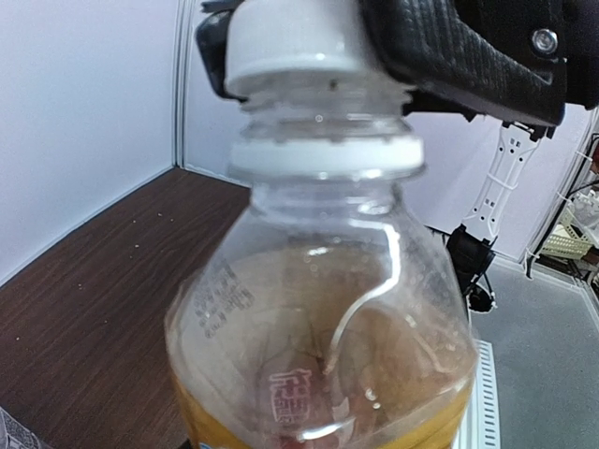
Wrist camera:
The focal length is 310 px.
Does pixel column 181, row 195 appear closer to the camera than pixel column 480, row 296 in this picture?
no
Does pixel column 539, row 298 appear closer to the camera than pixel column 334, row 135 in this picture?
no
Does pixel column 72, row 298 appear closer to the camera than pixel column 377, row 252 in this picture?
no
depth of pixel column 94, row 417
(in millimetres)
271
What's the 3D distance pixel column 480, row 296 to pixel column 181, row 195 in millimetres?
700
